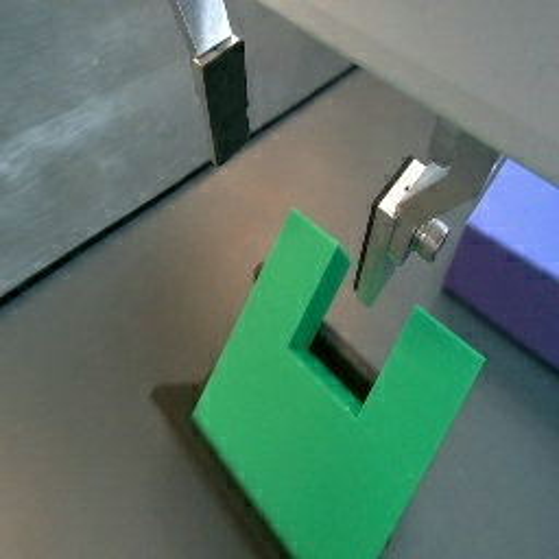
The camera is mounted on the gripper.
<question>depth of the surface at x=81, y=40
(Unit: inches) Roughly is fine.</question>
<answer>12 in</answer>
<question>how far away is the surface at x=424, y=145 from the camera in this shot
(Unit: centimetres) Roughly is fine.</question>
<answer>39 cm</answer>
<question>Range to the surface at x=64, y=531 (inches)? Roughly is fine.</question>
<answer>7 in</answer>
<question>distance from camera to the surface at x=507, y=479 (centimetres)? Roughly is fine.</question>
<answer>20 cm</answer>
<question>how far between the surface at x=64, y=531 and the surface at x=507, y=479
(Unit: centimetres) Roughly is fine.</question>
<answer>25 cm</answer>
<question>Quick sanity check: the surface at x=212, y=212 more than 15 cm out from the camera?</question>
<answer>Yep</answer>
